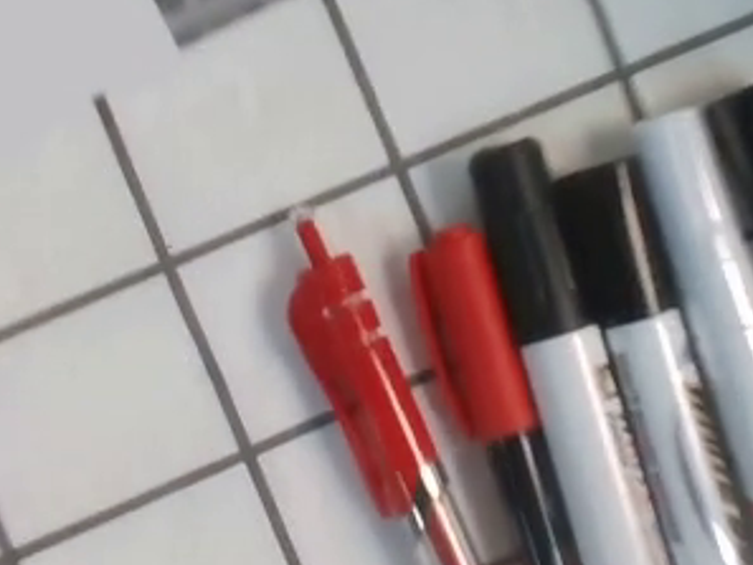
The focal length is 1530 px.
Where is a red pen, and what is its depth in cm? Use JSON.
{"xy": [348, 353], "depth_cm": 28.8}
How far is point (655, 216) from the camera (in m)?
0.293
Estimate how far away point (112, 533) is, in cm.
29.2
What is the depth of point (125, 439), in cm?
29.3
